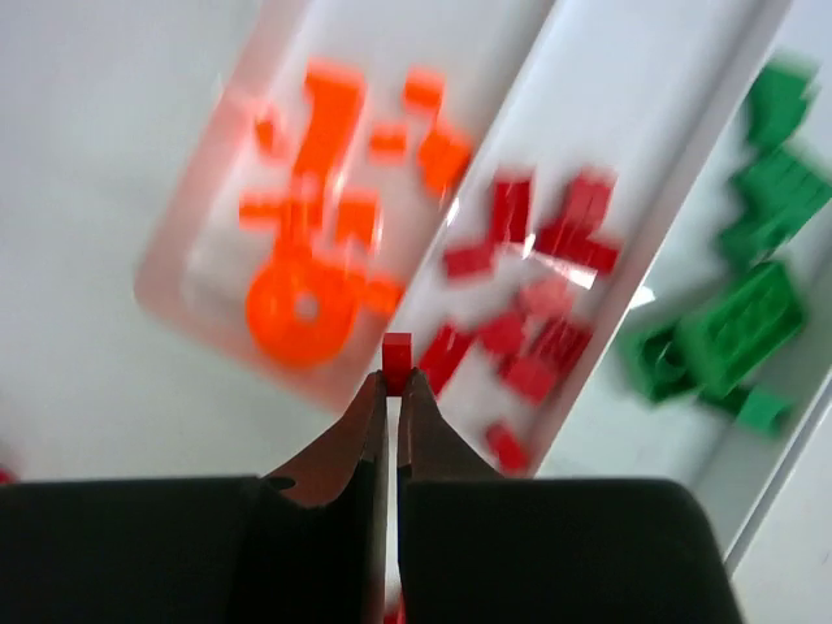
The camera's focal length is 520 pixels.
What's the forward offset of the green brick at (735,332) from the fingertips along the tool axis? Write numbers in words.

Five centimetres.

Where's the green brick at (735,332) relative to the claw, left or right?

Right.

